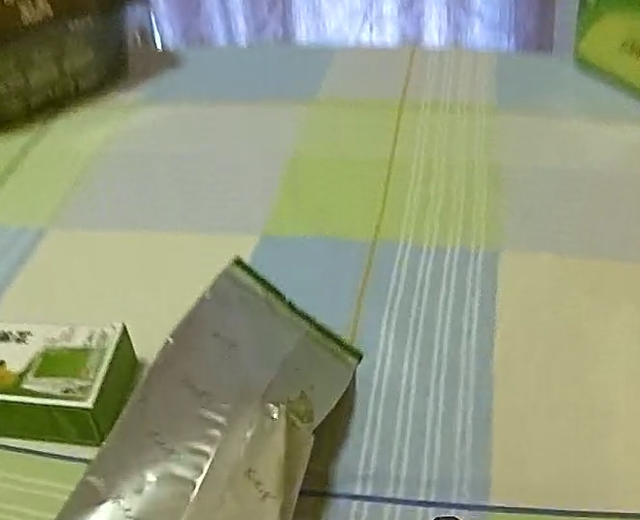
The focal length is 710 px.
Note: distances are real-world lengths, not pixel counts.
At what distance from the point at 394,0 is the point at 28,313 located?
4.059 feet

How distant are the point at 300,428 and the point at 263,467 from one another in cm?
2.5

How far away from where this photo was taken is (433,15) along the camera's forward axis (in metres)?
1.459

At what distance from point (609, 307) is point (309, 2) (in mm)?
1254

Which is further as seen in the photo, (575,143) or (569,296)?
(575,143)

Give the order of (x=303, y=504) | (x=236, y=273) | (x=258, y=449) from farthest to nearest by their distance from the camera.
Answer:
(x=236, y=273) → (x=303, y=504) → (x=258, y=449)

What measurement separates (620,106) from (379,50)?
21.9 cm

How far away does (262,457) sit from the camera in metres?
0.271

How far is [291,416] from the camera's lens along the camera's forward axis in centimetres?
28.7

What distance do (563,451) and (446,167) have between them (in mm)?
230

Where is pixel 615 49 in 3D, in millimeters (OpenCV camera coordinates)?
(256, -182, 567)

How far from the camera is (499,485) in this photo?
306 millimetres

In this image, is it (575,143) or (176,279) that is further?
(575,143)

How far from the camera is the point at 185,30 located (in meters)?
1.494

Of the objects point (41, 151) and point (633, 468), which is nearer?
point (633, 468)

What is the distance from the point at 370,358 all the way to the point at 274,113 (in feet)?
0.852

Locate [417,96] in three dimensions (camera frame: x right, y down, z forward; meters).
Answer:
(0.080, -0.130, 0.571)

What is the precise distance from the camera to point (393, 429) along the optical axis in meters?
0.332

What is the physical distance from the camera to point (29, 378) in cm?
32.2

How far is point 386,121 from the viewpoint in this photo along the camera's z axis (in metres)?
0.543

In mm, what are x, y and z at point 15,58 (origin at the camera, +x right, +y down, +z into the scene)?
(-236, -167, 531)

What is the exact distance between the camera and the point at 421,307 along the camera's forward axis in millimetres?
393

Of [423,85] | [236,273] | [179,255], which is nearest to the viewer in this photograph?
[236,273]
